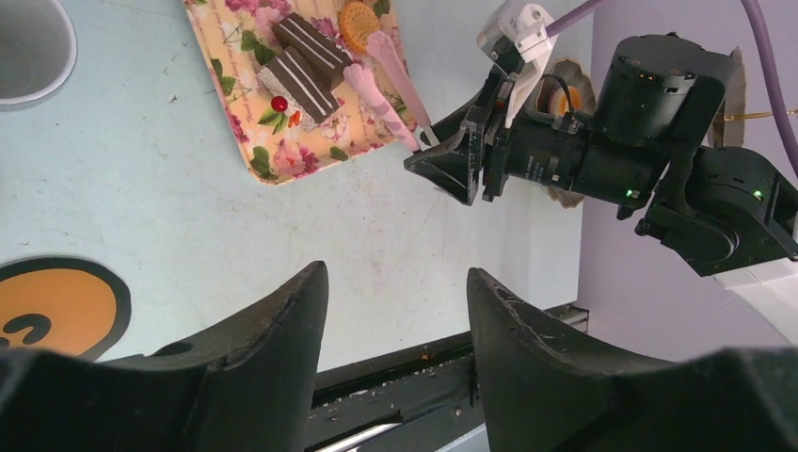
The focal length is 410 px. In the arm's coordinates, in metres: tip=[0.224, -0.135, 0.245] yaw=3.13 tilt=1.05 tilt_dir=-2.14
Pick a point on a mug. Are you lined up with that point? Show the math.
Mug: at (37, 30)
Where the gripper would land, going straight down: (196, 237)
Error right in the picture ≈ -0.091 m
Error up in the picture ≈ 0.119 m
Picture right, in the arm's axes = (cos(yaw), sin(yaw)) = (cos(3.13), sin(3.13)) = (-1.000, 0.012)
Picture up, in the arm's axes = (-sin(yaw), cos(yaw)) = (-0.012, -1.000)
Move = error right × picture right + error up × picture up = -0.091 × (-1.000, 0.012) + 0.119 × (-0.012, -1.000) = (0.090, -0.120) m
Target = tip + move = (0.224, -0.135) + (0.090, -0.120) = (0.314, -0.255) m
Length of the move = √(0.090² + (-0.120)²) = 0.150 m
Lined up (within 0.02 m)? 0.150 ≥ 0.02, so no
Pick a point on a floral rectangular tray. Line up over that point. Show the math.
Floral rectangular tray: at (286, 153)
Where the gripper would land, going straight down: (196, 237)
Error right in the picture ≈ 0.079 m
Error up in the picture ≈ 0.073 m
Picture right, in the arm's axes = (cos(yaw), sin(yaw)) = (cos(3.13), sin(3.13)) = (-1.000, 0.012)
Picture up, in the arm's axes = (-sin(yaw), cos(yaw)) = (-0.012, -1.000)
Move = error right × picture right + error up × picture up = 0.079 × (-1.000, 0.012) + 0.073 × (-0.012, -1.000) = (-0.080, -0.072) m
Target = tip + move = (0.224, -0.135) + (-0.080, -0.072) = (0.144, -0.207) m
Length of the move = √((-0.080)² + (-0.072)²) = 0.108 m
Already lined up (within 0.02 m)? 0.108 ≥ 0.02, so no
